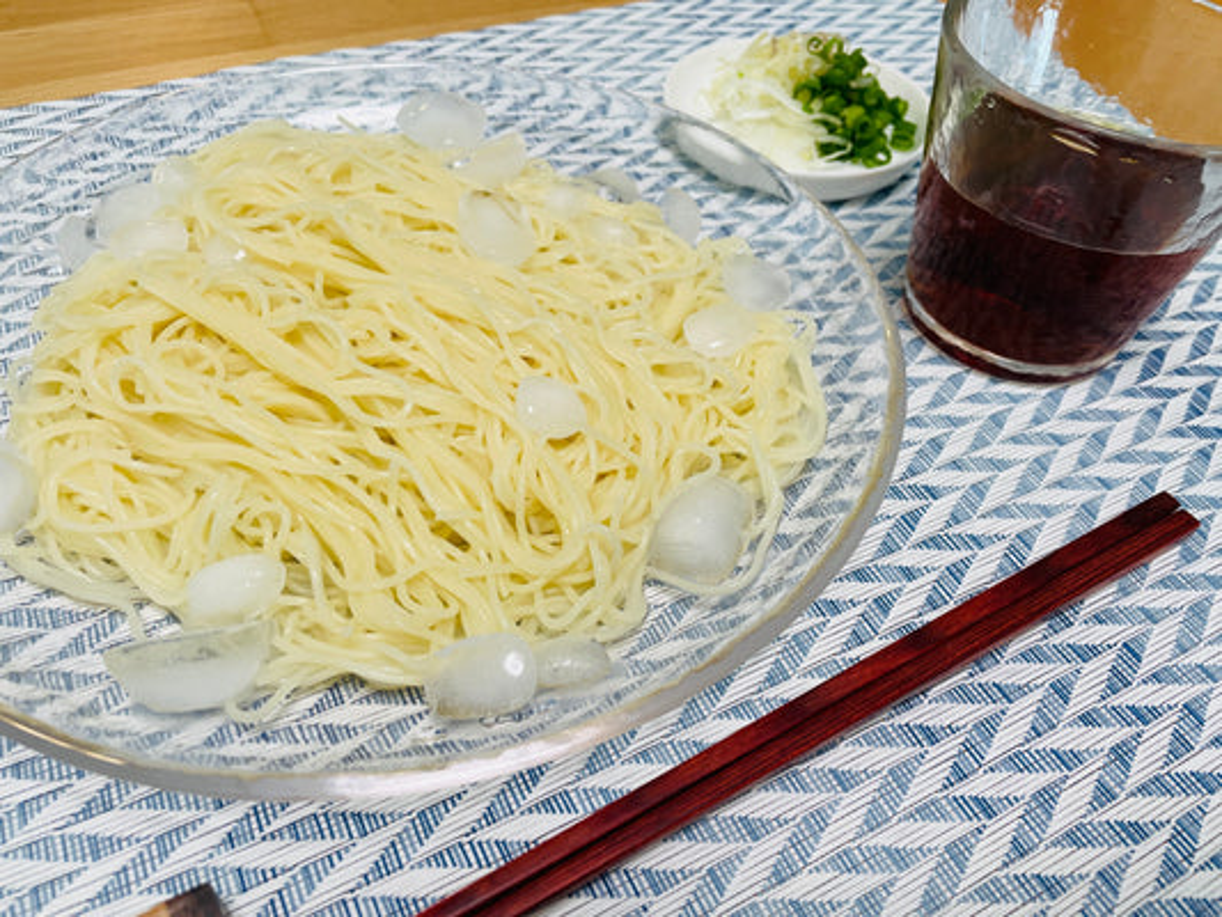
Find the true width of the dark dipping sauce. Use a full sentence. A grasp on the dark dipping sauce requires a jaw opening of about 7.8 cm.
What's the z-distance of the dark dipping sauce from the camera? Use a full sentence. The distance from the camera to the dark dipping sauce comes out to 40.1 cm.
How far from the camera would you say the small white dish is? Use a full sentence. In this image, the depth of the small white dish is roughly 47.2 cm.
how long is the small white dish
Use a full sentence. Judging from the image, the small white dish is about 8.5 cm long.
